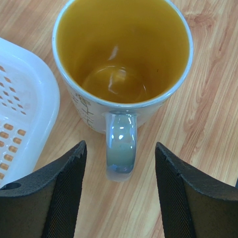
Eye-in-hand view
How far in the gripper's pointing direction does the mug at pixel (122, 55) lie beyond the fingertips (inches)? 3.8
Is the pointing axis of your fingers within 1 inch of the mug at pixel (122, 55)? yes
